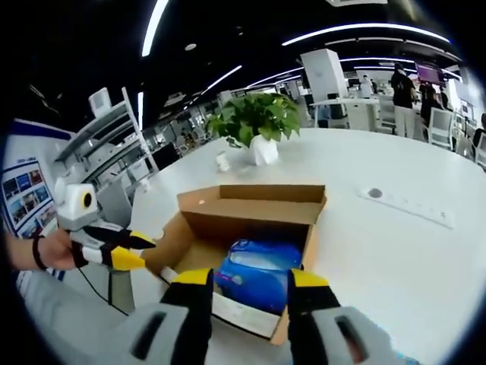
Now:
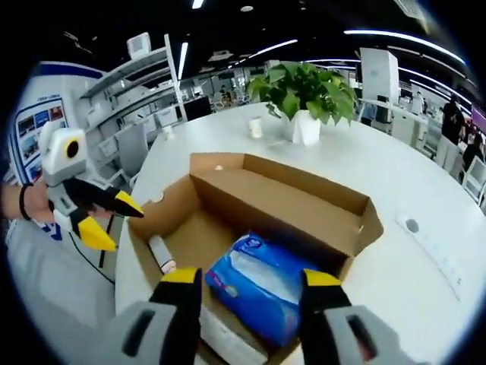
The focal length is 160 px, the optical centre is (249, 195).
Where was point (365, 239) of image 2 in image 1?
[322, 211]
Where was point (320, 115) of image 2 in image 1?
[272, 135]
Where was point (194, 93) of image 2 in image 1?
[157, 142]
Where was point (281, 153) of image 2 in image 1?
[250, 177]
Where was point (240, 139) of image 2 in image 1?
[212, 175]
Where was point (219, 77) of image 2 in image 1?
[177, 120]
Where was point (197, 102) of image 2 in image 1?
[163, 150]
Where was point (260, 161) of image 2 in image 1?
[233, 187]
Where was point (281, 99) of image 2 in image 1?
[237, 132]
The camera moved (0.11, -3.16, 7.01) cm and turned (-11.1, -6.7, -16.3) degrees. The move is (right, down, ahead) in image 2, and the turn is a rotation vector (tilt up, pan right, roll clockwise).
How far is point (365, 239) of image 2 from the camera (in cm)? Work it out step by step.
Same point in image 1: (322, 211)
Lens distortion: too large to triangulate
Estimated depth ≈ 13.2 cm
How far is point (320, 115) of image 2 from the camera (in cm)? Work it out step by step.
Same point in image 1: (272, 135)
Lens distortion: too large to triangulate
Estimated depth ≈ 39.4 cm
